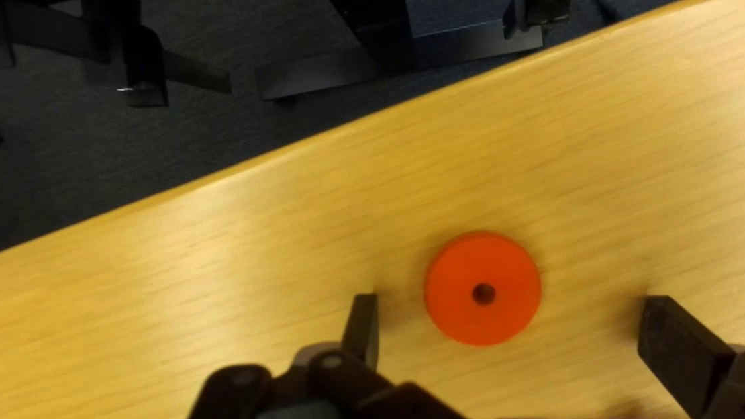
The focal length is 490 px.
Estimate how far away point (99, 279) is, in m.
0.167
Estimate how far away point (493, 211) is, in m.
0.158
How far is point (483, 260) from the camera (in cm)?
15.2
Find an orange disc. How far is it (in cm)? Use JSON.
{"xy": [483, 284], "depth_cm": 15.6}
